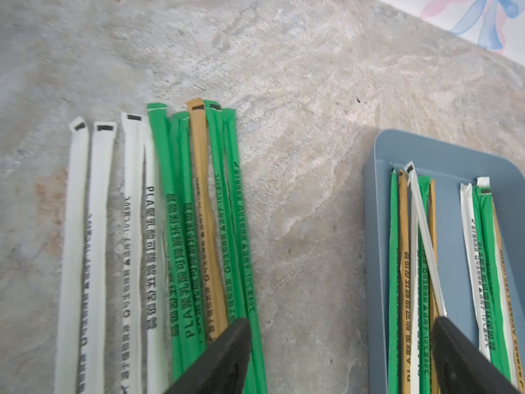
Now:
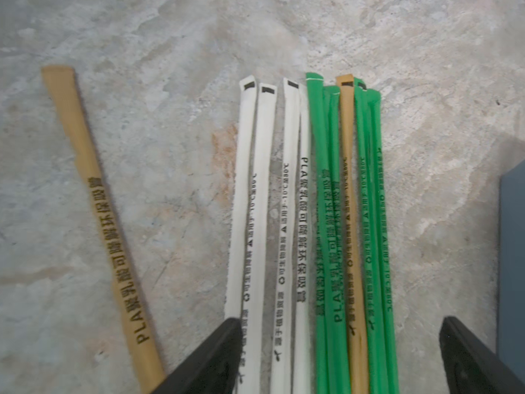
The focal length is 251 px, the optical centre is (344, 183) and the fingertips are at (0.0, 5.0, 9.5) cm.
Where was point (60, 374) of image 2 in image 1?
out of view
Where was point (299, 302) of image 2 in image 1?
[149, 329]
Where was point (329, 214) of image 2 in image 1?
[176, 236]
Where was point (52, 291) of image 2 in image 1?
out of view
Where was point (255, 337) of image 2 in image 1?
[96, 379]
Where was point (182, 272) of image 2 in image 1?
[1, 336]
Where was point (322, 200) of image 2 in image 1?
[168, 224]
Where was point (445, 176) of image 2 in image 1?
[309, 175]
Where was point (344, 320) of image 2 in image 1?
[199, 333]
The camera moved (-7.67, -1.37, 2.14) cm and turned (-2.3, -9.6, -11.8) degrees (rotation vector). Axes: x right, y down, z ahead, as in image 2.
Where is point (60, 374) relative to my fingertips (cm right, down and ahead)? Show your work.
Same point in image 1: out of view, so can't triangulate
Estimated depth ≈ 11.8 cm
Right of the camera ≈ -13.5 cm
Down from the camera ≈ 8.4 cm
Offset = (right, down, depth) - fingertips = (-13.5, 8.4, 11.8) - (0.0, 5.0, 9.5) = (-13.5, 3.4, 2.3) cm
Is that point where the fingertips would close? no
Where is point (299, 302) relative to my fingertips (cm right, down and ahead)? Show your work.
Same point in image 1: (149, 329)
Lens distortion: small
Corrected for the turn = (149, 329) rotated by (2.3, 9.6, 11.8) degrees = (191, 268)
Disparity in x = 191 - 299 = -108 px
Pixels from centre = 191 - 344 = -153 px
Depth = (focal length * move right - pixels from centre * move ahead) / disparity = (251 * (-7.67) - (-153) * 2.14) / (-108) = (-1925.17 - (-327.42)) / (-108) = -1597.75 / (-108) = 14.8 cm
Right of the camera ≈ -2.6 cm
Down from the camera ≈ 6.6 cm
Offset = (right, down, depth) - fingertips = (-2.6, 6.6, 14.8) - (0.0, 5.0, 9.5) = (-2.6, 1.6, 5.3) cm
Is that point where the fingertips would close? no
